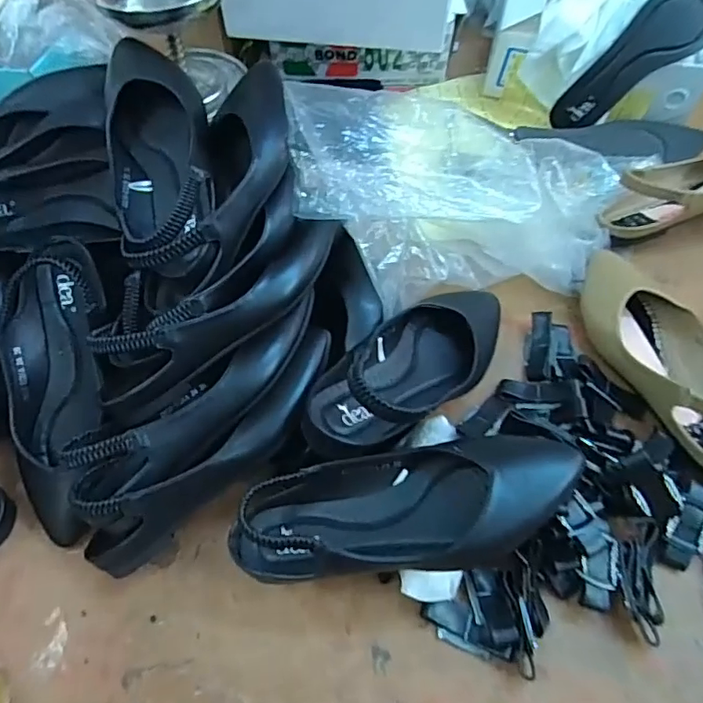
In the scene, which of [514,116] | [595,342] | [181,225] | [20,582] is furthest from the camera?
[514,116]

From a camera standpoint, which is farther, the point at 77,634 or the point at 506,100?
the point at 506,100

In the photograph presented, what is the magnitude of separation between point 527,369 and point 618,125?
0.368 metres

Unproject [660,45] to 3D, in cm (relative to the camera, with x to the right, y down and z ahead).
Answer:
(35.2, -35.0, 61.5)

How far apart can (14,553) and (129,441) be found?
16.2 cm

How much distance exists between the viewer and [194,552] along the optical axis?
1.386 feet

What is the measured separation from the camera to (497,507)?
1.145ft

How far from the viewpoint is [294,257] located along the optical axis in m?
0.434

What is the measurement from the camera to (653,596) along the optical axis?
388mm

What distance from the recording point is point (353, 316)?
1.501 ft

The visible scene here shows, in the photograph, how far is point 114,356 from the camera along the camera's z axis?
39.7cm

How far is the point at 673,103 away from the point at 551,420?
0.464 m

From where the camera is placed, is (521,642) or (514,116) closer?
(521,642)

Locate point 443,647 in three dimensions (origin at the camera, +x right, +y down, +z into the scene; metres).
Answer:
(0.064, 0.208, 0.391)

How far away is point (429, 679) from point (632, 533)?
18.8cm

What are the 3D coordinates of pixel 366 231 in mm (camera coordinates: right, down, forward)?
(12, -103, 449)

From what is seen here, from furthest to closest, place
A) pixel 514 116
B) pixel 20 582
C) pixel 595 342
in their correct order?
pixel 514 116
pixel 595 342
pixel 20 582

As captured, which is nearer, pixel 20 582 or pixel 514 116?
pixel 20 582

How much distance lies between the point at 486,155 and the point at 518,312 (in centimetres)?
16.8

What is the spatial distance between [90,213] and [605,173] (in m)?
0.523

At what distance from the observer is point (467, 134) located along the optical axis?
44.2 centimetres

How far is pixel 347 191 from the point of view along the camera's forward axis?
438 millimetres

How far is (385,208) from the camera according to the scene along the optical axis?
439 millimetres
